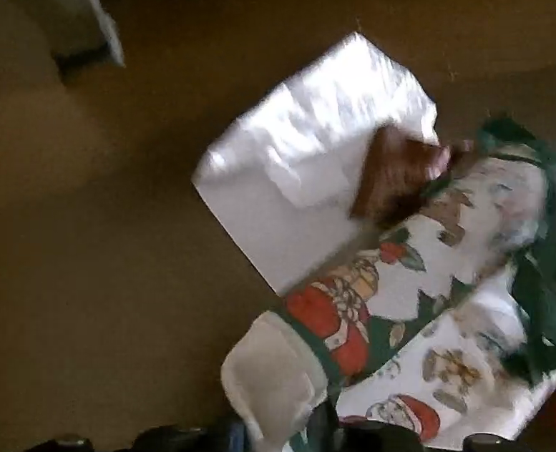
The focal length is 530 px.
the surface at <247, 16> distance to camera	294 millimeters
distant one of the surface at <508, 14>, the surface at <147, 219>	the surface at <508, 14>
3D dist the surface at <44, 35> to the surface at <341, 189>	194 millimeters
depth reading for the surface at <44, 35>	282 millimeters
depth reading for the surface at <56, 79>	281 millimeters
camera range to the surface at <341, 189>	271 millimeters
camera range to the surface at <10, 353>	249 millimeters
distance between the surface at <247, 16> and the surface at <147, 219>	130 millimeters
